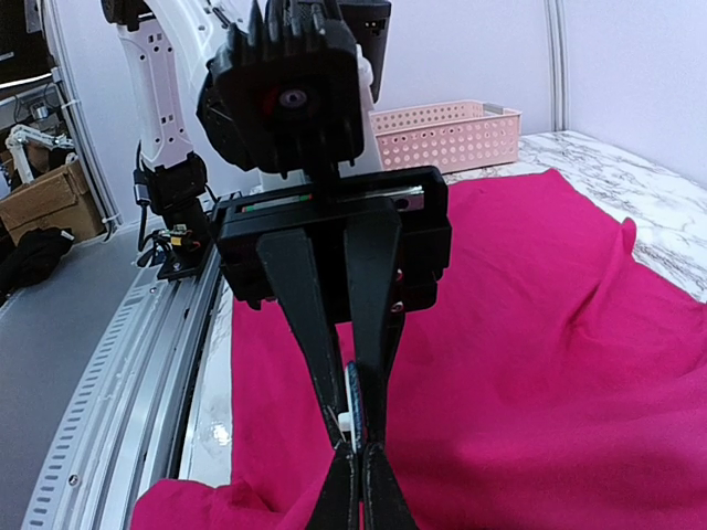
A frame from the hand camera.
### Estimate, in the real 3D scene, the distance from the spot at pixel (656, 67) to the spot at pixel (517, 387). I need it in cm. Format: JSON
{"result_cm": 61.6}

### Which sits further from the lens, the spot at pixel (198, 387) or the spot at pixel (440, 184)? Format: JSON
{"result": "spot at pixel (198, 387)"}

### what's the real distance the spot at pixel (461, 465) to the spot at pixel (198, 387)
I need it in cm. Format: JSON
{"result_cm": 21.4}

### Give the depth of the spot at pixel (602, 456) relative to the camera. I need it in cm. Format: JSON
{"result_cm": 14.8}

